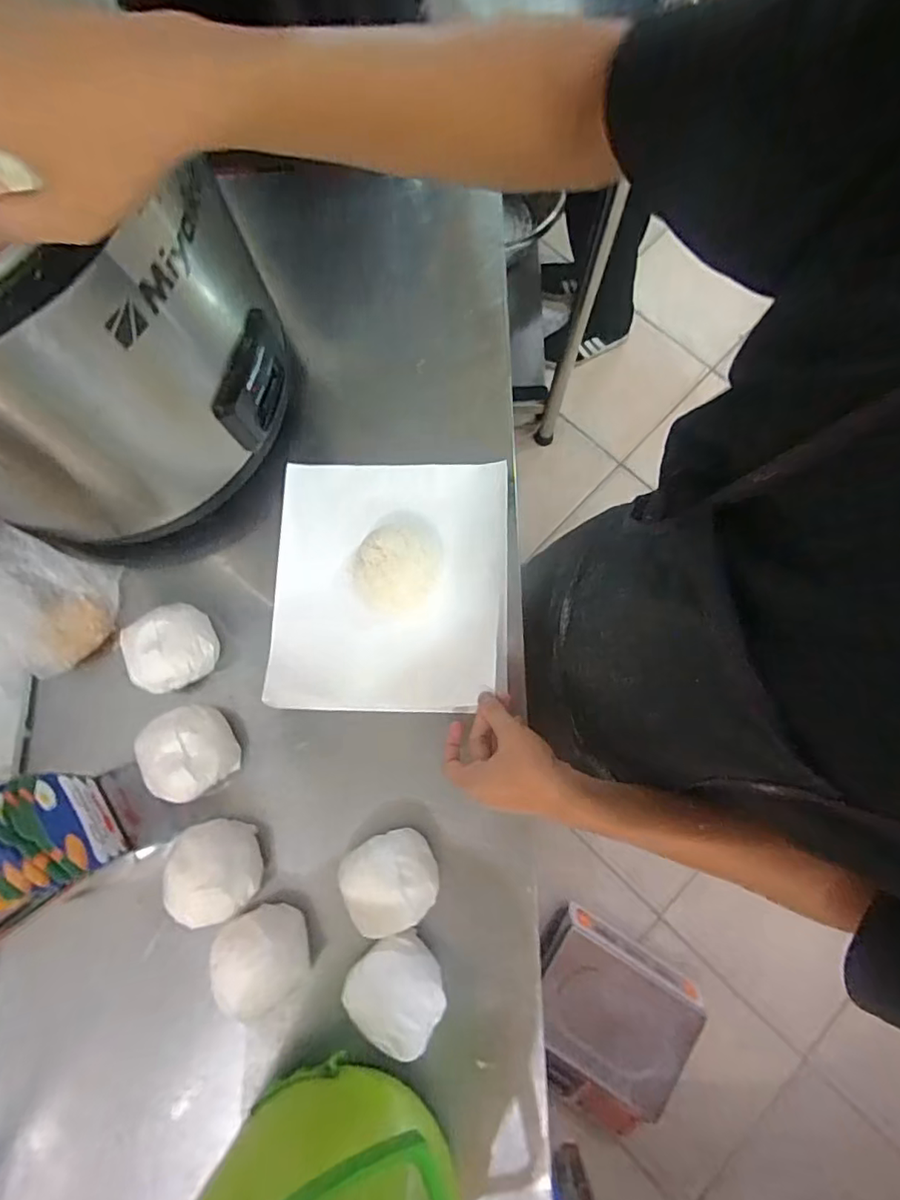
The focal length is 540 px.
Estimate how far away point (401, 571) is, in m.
0.55
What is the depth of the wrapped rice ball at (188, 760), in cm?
53.8
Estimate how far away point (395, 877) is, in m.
0.46
